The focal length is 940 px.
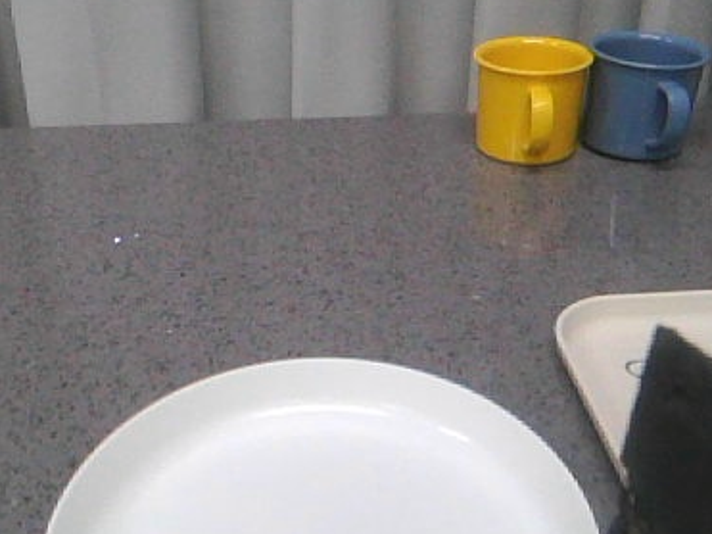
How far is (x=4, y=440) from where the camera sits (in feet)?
1.317

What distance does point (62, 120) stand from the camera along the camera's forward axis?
70.5 centimetres

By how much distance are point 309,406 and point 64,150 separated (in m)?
0.351

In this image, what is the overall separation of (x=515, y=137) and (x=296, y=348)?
0.251m

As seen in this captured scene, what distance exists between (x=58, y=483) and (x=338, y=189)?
290mm

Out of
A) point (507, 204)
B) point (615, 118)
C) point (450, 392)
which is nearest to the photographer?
point (450, 392)

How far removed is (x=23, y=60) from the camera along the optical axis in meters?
0.679

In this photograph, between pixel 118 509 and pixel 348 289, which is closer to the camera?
pixel 118 509

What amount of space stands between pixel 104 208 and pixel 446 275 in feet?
0.735

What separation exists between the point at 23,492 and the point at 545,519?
0.201 metres

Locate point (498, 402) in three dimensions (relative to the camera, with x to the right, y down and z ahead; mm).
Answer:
(62, 59, 427)

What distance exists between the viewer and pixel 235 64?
70.9 centimetres

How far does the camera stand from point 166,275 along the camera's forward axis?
20.33 inches

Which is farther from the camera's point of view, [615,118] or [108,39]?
[108,39]

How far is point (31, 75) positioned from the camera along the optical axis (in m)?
0.685

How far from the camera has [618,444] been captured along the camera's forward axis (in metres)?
0.385

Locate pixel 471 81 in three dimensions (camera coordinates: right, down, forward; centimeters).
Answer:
(8.9, -14.4, 72.6)

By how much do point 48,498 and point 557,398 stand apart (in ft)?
0.718

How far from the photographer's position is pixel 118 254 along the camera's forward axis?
0.537 metres

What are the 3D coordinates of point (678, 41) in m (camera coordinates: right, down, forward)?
(0.220, -0.154, 0.649)

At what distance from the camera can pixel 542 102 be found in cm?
60.1

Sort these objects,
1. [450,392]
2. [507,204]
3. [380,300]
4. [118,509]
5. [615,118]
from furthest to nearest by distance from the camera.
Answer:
[615,118] → [507,204] → [380,300] → [450,392] → [118,509]

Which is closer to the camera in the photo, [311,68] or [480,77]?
[480,77]
